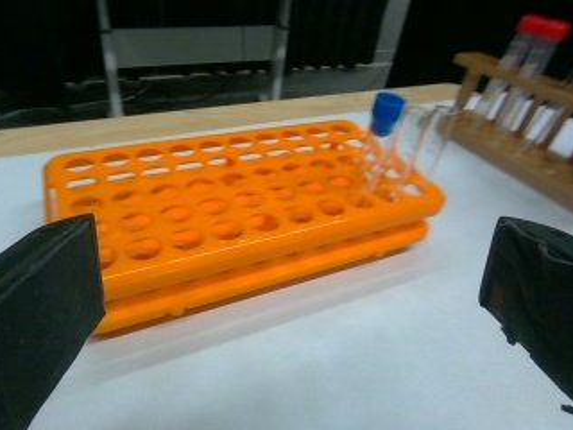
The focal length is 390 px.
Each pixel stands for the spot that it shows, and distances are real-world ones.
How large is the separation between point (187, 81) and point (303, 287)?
2078 millimetres

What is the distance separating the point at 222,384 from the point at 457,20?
1.389 m

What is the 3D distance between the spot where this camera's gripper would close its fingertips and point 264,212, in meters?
0.116

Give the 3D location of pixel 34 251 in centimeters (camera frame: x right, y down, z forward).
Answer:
(-4.5, 0.7, 6.6)

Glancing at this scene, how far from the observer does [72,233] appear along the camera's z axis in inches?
2.89

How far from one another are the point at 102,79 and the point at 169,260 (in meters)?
2.121

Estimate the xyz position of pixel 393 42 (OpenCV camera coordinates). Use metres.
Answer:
(0.717, -1.174, 2.701)

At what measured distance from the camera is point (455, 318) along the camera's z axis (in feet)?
0.822

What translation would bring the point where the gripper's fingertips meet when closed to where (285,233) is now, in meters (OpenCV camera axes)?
(-0.001, 0.003, 0.102)

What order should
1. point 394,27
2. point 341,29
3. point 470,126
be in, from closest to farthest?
point 470,126
point 341,29
point 394,27

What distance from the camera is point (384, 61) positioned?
2.794 metres

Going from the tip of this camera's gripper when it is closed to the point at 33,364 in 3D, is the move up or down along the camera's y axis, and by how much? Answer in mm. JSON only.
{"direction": "down", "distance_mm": 18}

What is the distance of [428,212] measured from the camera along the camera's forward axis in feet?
0.871

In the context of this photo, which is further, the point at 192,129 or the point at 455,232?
the point at 192,129

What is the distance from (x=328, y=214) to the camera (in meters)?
0.248

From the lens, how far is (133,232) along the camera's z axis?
7.99 inches

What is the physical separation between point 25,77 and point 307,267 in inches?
66.32

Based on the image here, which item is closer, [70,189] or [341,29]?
[70,189]

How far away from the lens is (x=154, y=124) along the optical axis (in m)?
0.440

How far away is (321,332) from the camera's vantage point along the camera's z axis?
0.227 m

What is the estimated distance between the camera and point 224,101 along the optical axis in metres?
1.975

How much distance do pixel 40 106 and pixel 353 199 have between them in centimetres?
190.2

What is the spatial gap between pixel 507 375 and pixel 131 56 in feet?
5.523

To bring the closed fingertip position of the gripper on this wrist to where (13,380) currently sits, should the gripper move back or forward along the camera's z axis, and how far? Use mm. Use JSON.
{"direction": "back", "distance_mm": 57}

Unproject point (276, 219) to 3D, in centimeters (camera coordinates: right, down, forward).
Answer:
(-0.6, 0.3, 22.6)

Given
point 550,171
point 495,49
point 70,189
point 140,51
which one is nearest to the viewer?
point 70,189

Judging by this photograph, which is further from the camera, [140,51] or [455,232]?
[140,51]
